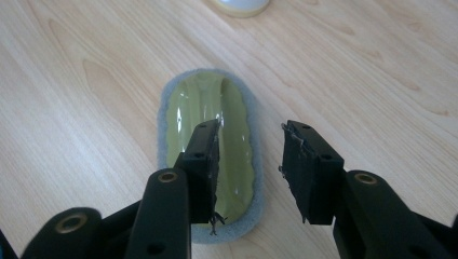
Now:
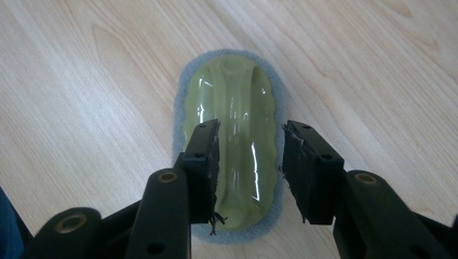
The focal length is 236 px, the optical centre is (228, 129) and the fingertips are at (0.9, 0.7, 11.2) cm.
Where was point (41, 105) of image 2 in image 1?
[34, 131]
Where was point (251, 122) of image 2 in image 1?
[224, 127]
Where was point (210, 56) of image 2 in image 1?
[186, 75]
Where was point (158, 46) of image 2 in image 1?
[142, 73]
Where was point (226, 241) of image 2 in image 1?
[212, 238]
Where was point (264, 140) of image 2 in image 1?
[239, 144]
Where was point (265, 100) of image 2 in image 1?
[236, 108]
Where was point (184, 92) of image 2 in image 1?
[165, 106]
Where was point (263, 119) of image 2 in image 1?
[236, 124]
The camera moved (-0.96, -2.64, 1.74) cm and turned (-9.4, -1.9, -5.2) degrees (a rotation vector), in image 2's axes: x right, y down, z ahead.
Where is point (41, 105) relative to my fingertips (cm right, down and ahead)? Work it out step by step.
In image 1: (34, 131)
Lens distortion: small
With the camera's turn undone = (34, 131) rotated by (9.4, 1.9, 5.2) degrees = (46, 75)
Disparity in y = 75 − 105 = -30 px
Pixels from centre = 75 − 129 = -54 px
Depth = (focal length × move down − pixels from centre × move ahead) ÷ disparity = (236 × (-2.64) − (-54) × 1.74) ÷ (-30) = (-623.04 − (-93.96)) ÷ (-30) = -529.08 ÷ (-30) = 17.6 cm
Right of the camera ≈ -14.1 cm
Down from the camera ≈ -1.8 cm
Offset = (right, down, depth) − fingertips = (-14.1, -1.8, 17.6) − (0.9, 0.7, 11.2) = (-15.0, -2.5, 6.4) cm
Would closing now pinch that exact spot? no
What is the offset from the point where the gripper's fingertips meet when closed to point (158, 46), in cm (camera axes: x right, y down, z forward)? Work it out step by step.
In image 1: (142, 73)
Lens distortion: small
With the camera's turn undone = (142, 73) rotated by (9.4, 1.9, 5.2) degrees = (154, 23)
Disparity in y = 23 − 46 = -23 px
Pixels from centre = 23 − 129 = -106 px
Depth = (focal length × move down − pixels from centre × move ahead) ÷ disparity = (236 × (-2.64) − (-106) × 1.74) ÷ (-23) = (-623.04 − (-184.44)) ÷ (-23) = -438.6 ÷ (-23) = 19.1 cm
Right of the camera = (x − centre x) × depth ÷ focal length = (158 − 228) × 19.1 ÷ 236 = -5.7 cm
Down from the camera = (y − centre y) × depth ÷ focal length = (46 − 129) × 19.1 ÷ 236 = -6.7 cm
Offset = (right, down, depth) − fingertips = (-5.7, -6.7, 19.1) − (0.9, 0.7, 11.2) = (-6.6, -7.4, 7.9) cm
Would closing now pinch that exact spot? no
